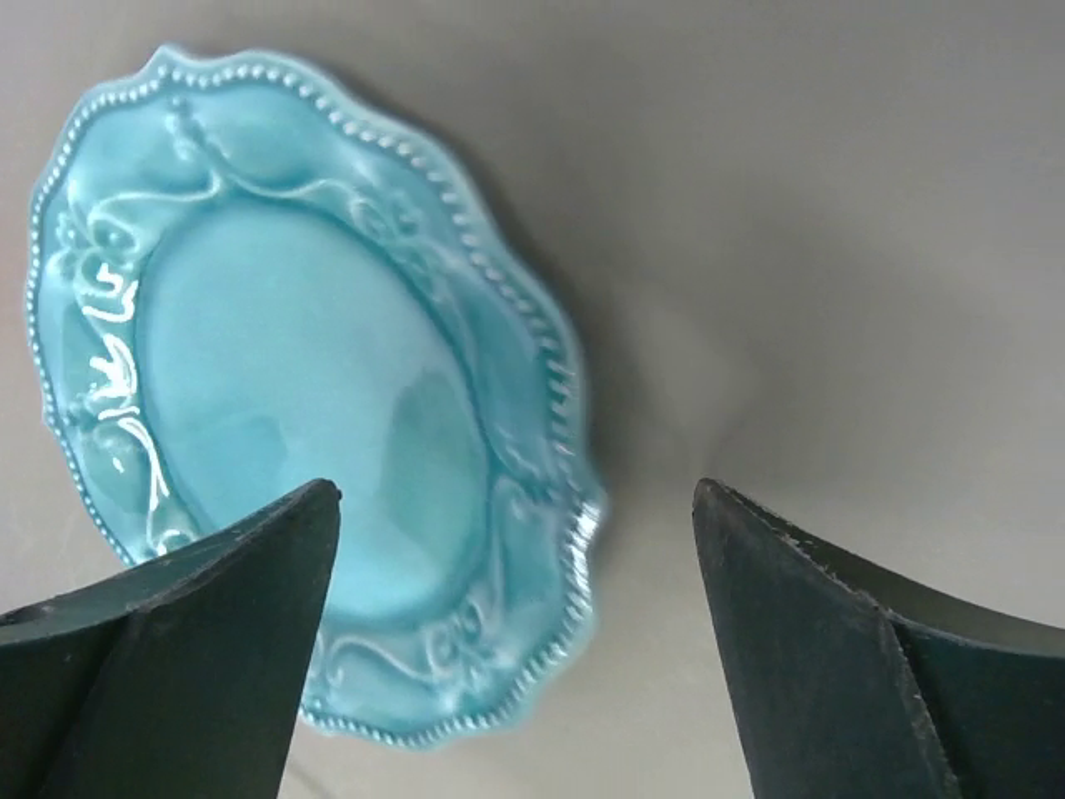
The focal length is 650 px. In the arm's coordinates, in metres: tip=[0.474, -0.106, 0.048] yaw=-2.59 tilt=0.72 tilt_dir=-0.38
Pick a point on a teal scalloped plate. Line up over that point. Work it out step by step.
Teal scalloped plate: pixel (278, 298)
Spot straight below the gripper: (529, 482)
Error right in the image ≈ -0.083 m
Error up in the image ≈ 0.036 m
Image right, in the arm's axes = (cos(yaw), sin(yaw)) = (cos(-2.59), sin(-2.59)) = (-0.852, -0.524)
Image up, in the arm's axes = (-sin(yaw), cos(yaw)) = (0.524, -0.852)
Move = error right * image right + error up * image up = -0.083 * (-0.852, -0.524) + 0.036 * (0.524, -0.852) = (0.090, 0.013) m
New position = tip + move = (0.474, -0.106) + (0.090, 0.013) = (0.564, -0.093) m
Length of the move = sqrt(0.090^2 + 0.013^2) = 0.091 m
Lined up before moving (within 0.02 m)? 0.091 >= 0.02, so no
